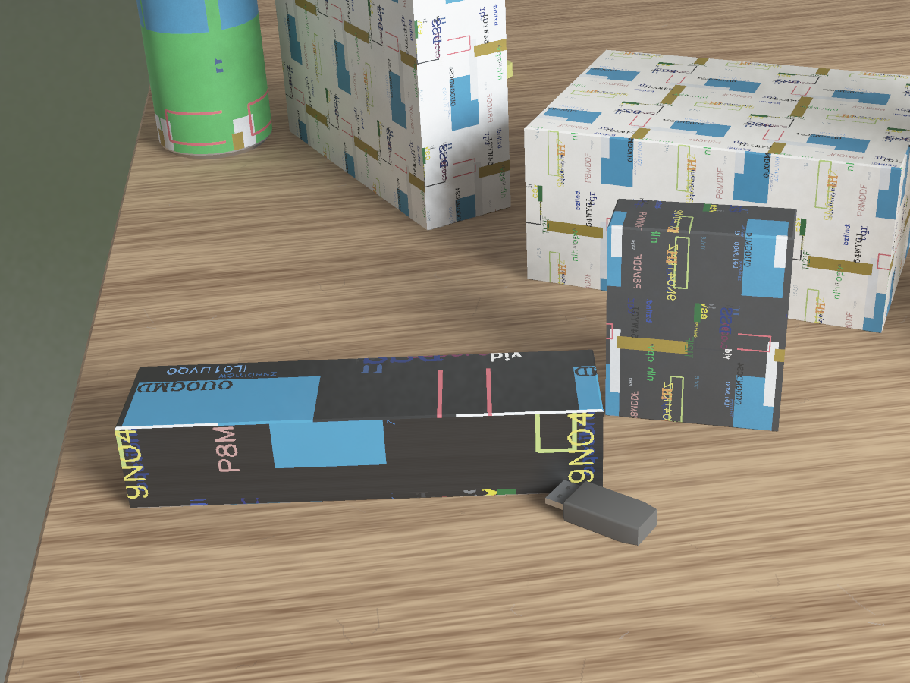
The real width of the plug is roughly 0.7in.
Between the box seen at x=730, y=157 and the plug, the one that lies farther from the camera is the box.
Physically, the plug is about 1.7in in length.
